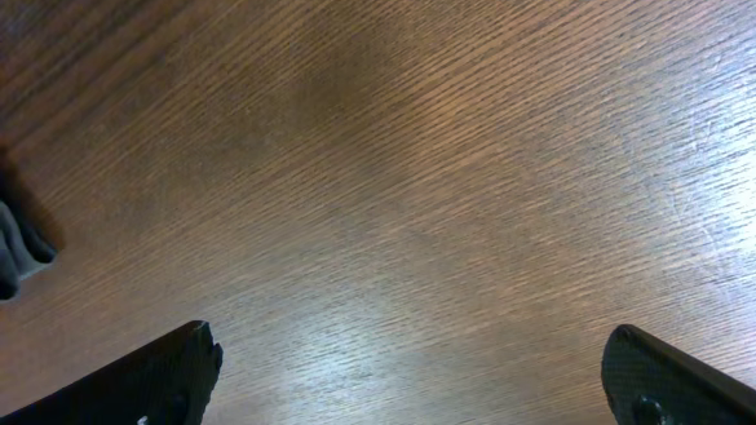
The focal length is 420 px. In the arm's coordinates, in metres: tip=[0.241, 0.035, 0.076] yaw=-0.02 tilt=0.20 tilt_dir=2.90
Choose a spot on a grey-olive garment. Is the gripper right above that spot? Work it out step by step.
Grey-olive garment: pixel (27, 252)
Spot straight below the gripper: (452, 195)
Gap right in the image ≈ -0.243 m
Gap up in the image ≈ -0.056 m
Image right, in the arm's axes = (cos(yaw), sin(yaw)) = (cos(-0.02), sin(-0.02)) = (1.000, -0.020)
Image up, in the arm's axes = (-sin(yaw), cos(yaw)) = (0.020, 1.000)
Move = gap right × image right + gap up × image up = -0.243 × (1.000, -0.020) + (-0.056) × (0.020, 1.000) = (-0.244, -0.051) m
New position = tip + move = (0.241, 0.035) + (-0.244, -0.051) = (-0.003, -0.016) m
Distance to move = √((-0.244)² + (-0.051)²) = 0.249 m
Lined up (within 0.02 m)? 0.249 ≥ 0.02, so no
